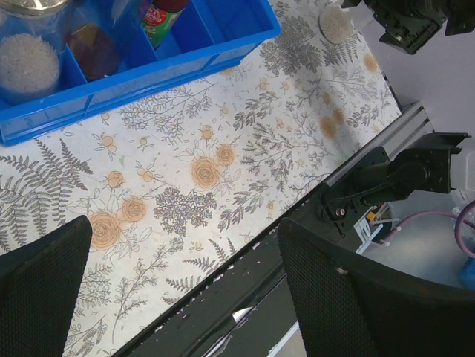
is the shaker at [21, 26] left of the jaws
yes

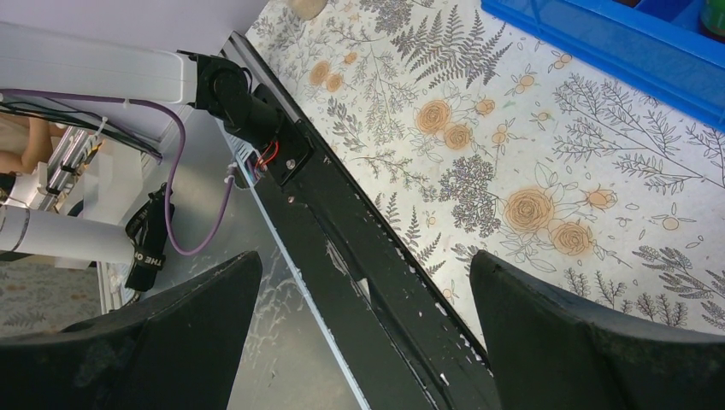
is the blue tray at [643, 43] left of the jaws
no

